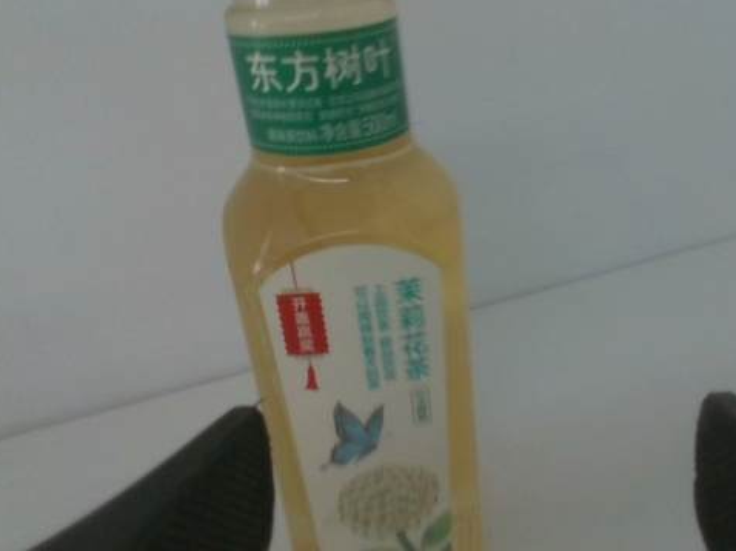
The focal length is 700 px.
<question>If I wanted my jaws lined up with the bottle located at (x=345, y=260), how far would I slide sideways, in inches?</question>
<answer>1.1 inches left to line up with the bottle located at (x=345, y=260).</answer>
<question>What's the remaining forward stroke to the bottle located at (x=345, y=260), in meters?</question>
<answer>0.046 meters from the fingertips.</answer>
